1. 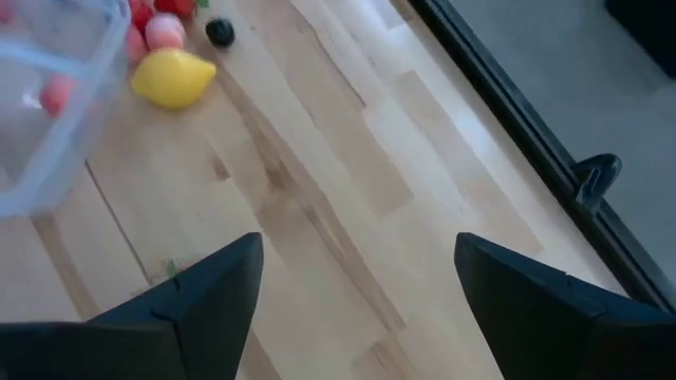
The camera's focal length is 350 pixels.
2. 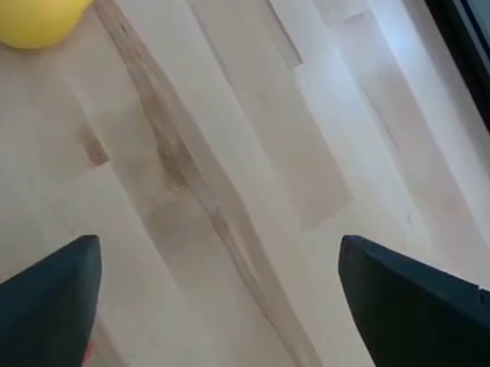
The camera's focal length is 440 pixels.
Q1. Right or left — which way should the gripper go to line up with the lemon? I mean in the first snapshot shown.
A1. Left

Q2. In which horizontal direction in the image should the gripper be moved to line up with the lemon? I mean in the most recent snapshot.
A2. Left

